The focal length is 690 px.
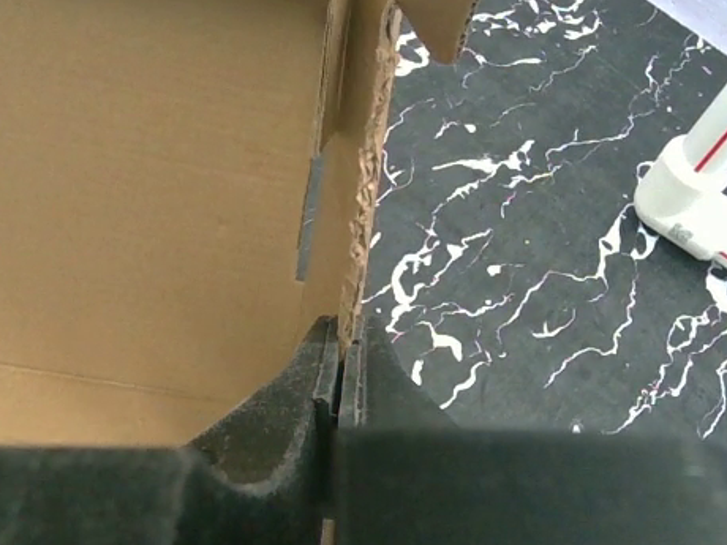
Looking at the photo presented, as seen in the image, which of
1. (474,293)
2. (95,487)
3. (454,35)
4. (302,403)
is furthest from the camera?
(474,293)

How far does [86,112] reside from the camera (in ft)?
0.674

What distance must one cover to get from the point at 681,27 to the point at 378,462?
50.5 centimetres

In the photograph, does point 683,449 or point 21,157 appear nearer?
point 683,449

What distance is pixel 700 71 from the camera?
1.424ft

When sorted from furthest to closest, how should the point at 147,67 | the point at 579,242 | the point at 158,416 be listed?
the point at 579,242 → the point at 158,416 → the point at 147,67

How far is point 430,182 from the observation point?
355mm

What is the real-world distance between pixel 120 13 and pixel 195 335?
0.100m

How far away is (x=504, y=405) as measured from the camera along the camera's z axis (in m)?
0.300

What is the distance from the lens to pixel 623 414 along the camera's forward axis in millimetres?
305

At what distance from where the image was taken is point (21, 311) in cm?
22.3

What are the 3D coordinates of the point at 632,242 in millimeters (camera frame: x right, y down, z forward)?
(141, -16, 355)

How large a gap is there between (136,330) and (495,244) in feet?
0.608

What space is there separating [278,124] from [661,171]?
21.4 cm

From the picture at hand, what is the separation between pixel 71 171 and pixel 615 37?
1.190ft

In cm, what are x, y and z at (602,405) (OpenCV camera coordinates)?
(10.7, 5.9, 30.6)

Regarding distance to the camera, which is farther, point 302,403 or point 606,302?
point 606,302

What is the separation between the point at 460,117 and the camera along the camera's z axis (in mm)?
381

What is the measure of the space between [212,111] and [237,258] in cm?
4.6

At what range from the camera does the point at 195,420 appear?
230mm

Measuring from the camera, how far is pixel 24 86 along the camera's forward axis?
0.204 metres

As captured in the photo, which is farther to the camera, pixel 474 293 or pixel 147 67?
pixel 474 293

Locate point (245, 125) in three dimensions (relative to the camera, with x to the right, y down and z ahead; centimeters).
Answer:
(-3.5, -4.4, 20.5)
